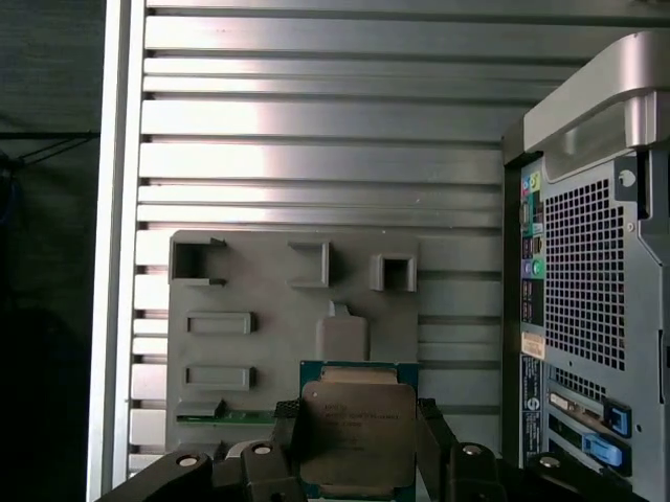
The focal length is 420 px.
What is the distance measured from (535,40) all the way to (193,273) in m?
0.377

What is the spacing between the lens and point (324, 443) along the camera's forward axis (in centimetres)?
15.2

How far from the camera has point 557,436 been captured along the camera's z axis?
32.5 cm

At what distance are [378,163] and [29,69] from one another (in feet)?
4.569

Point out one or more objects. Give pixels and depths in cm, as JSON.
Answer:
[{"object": "strip", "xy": [225, 418], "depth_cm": 33.9}, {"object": "cpu", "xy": [360, 429], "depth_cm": 15.2}, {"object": "grey holder plate", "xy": [273, 344], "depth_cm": 36.2}]

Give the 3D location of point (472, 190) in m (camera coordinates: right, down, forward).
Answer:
(0.126, -0.058, 0.375)

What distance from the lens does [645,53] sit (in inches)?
8.15

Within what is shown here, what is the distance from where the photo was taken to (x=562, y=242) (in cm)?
29.5

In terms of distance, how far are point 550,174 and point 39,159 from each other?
1.261 m

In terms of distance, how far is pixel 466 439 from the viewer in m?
0.364

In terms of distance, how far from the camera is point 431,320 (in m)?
0.369

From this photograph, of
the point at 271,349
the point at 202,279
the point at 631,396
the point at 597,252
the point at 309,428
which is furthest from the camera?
the point at 271,349

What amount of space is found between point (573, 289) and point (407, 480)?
0.194m

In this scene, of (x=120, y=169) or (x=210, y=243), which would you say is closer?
(x=210, y=243)

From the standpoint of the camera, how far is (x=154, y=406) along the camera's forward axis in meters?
0.368

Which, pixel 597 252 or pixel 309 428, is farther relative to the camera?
pixel 597 252

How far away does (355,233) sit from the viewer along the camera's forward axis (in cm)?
36.8

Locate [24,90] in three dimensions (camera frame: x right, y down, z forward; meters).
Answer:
(-0.939, -0.502, 1.250)
